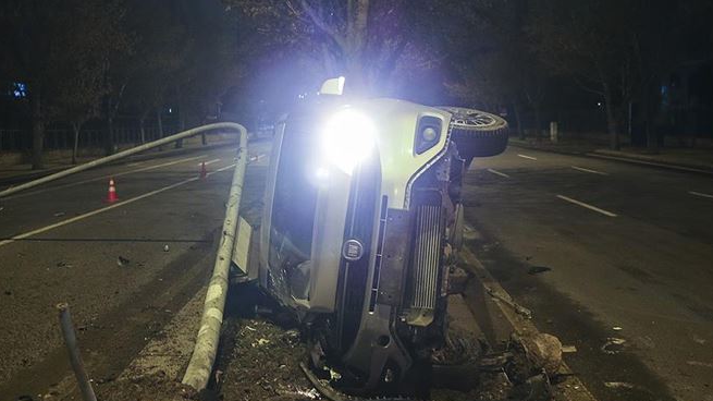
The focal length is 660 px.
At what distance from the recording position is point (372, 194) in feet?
12.7

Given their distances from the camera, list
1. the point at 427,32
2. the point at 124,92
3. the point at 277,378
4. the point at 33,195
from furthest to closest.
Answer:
1. the point at 124,92
2. the point at 427,32
3. the point at 33,195
4. the point at 277,378

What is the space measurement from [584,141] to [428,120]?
50308 millimetres

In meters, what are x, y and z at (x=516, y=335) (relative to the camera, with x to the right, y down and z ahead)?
(1.16, 0.98, 4.91)

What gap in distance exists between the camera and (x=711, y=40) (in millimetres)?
26429

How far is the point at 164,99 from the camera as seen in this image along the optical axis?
166 feet

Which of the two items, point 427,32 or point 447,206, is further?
point 427,32

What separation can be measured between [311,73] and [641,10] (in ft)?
55.5

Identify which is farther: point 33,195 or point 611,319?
point 33,195

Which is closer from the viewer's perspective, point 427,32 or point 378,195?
point 378,195

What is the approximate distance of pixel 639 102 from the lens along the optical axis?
40066 mm

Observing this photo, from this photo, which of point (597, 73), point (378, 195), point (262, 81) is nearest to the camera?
point (378, 195)

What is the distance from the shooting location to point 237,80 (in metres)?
63.7

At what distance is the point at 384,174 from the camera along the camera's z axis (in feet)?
12.6

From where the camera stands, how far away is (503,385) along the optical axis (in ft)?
14.5

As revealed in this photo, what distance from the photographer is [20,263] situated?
8.67 meters

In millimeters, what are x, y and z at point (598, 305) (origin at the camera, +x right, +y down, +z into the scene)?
(2384, 1034, 6669)

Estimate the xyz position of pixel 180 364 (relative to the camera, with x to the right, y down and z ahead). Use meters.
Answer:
(-1.31, 1.22, 4.90)

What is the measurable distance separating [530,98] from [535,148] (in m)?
15.4

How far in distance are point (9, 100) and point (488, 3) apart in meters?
24.5

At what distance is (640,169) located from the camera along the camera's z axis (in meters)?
23.5

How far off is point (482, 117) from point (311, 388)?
8.21ft

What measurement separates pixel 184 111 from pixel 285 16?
137 feet
